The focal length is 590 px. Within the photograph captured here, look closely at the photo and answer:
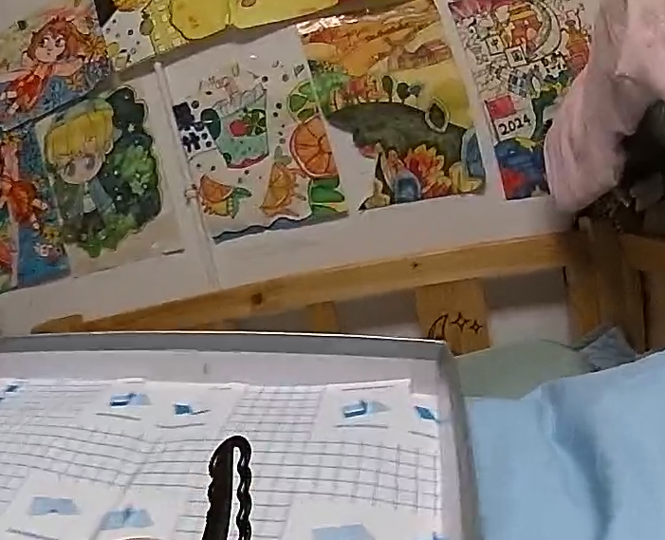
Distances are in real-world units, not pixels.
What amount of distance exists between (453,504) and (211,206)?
90.7 cm

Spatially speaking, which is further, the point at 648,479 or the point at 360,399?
the point at 360,399

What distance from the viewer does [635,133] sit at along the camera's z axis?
1.921ft

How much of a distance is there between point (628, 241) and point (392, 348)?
0.640m

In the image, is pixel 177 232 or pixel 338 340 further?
pixel 177 232

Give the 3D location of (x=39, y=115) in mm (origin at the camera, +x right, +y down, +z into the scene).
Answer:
(-581, -357, 1092)

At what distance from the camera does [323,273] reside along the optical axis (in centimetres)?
102.6

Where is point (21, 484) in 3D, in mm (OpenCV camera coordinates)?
(-163, 109, 261)

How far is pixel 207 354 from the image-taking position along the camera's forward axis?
368 mm

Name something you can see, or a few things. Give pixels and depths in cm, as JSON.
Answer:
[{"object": "slim black hair clip", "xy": [223, 534], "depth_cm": 11.7}]

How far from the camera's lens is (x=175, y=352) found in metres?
0.371

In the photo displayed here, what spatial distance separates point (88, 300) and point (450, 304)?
0.712 meters

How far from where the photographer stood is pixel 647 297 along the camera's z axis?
837 mm

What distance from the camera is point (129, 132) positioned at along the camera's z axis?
3.522ft

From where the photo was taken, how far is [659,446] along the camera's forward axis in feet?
0.737

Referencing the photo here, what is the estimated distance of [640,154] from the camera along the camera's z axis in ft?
2.065

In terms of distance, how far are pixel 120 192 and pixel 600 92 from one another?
0.863 m

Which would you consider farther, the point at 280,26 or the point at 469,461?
the point at 280,26
